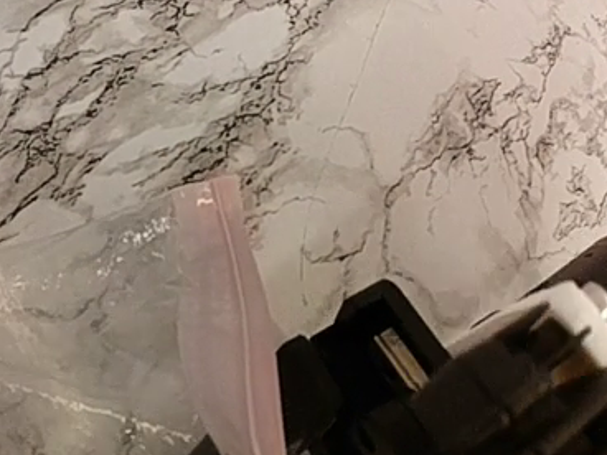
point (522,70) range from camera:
33.8 cm
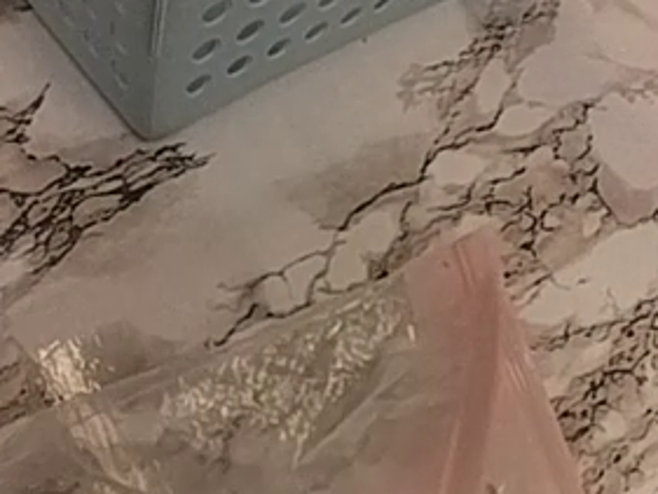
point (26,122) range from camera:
23.2 cm
